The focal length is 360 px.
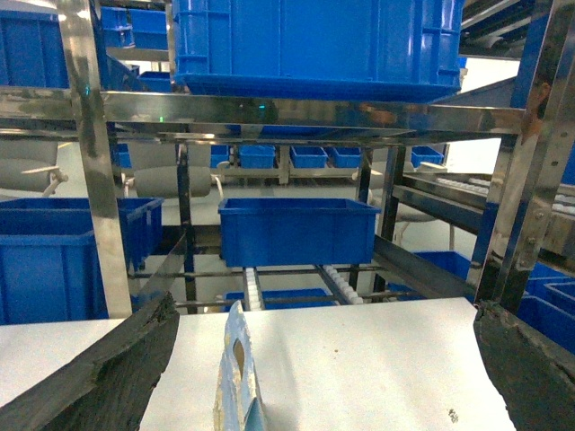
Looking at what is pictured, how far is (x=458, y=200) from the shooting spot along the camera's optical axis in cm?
100.9

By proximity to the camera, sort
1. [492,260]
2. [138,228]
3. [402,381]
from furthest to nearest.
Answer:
[138,228] > [492,260] > [402,381]

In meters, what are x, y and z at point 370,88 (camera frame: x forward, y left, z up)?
(0.516, -0.106, 0.196)

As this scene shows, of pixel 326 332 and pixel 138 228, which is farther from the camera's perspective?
pixel 138 228

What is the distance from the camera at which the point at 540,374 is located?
0.250ft

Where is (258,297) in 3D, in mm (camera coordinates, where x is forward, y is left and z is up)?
(823, 87, -166)

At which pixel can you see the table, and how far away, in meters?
(377,351), 0.550 meters

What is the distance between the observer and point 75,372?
0.221 ft

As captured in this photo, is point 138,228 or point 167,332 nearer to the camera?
point 167,332

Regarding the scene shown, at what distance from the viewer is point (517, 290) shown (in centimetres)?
72.2

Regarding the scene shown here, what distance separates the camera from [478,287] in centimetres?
72.3

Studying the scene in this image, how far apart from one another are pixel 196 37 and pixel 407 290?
0.89 meters

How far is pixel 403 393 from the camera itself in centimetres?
47.5

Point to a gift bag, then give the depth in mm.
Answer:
[235, 378], 326 mm

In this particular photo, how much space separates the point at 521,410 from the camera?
0.08m

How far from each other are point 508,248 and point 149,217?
35.16 inches

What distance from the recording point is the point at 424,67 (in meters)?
0.53

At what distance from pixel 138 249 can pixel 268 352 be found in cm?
54.2

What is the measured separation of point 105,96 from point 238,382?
1.281 feet
